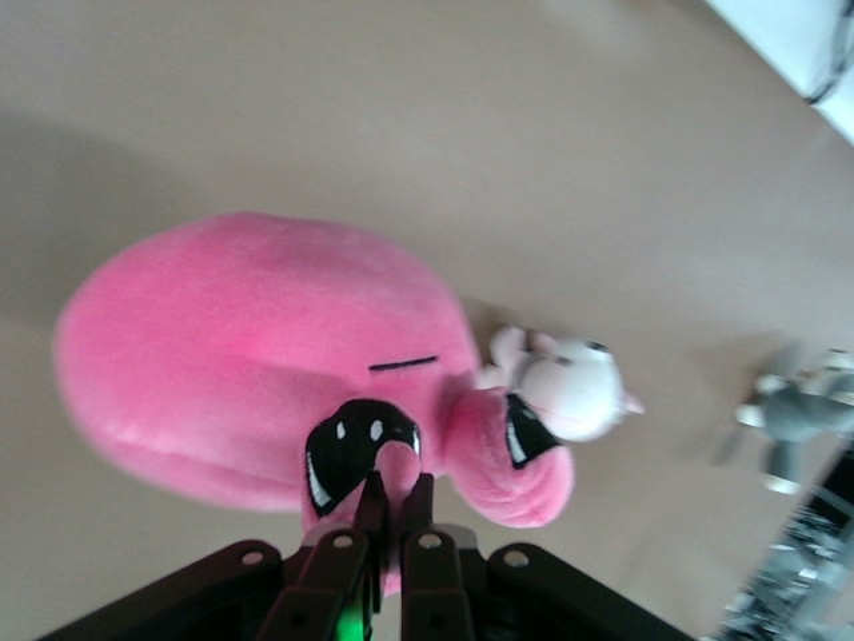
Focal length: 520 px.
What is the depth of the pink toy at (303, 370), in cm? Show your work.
Actual size ≈ 14.8 cm
Opposite edges: (58, 370), (477, 370)
Size in the image = 477 − 58 = 419 px
Depth = focal length × actual size ÷ size in the image = 520 × 14.8 ÷ 419 = 18.4 cm
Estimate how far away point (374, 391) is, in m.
0.189
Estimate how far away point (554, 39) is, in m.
0.535
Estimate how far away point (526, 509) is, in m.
0.180
